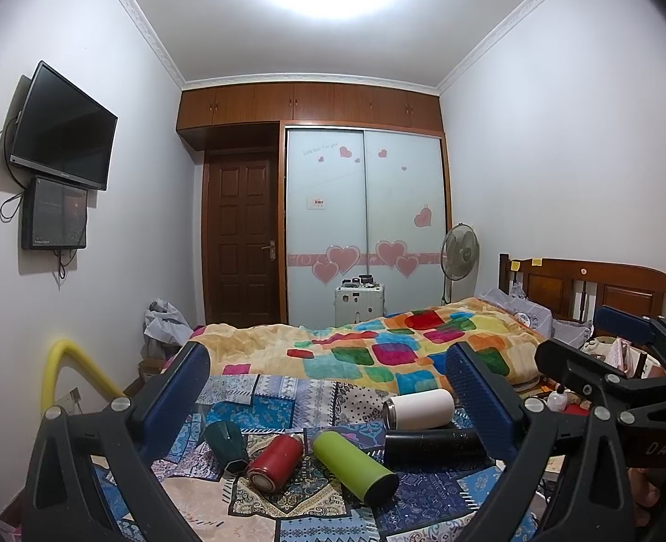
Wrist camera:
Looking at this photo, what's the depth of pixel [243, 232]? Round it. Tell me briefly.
Around 2.9 meters.
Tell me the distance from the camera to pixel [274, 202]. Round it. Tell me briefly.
Close to 2.9 meters.
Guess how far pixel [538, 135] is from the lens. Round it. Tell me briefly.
Close to 1.2 meters.
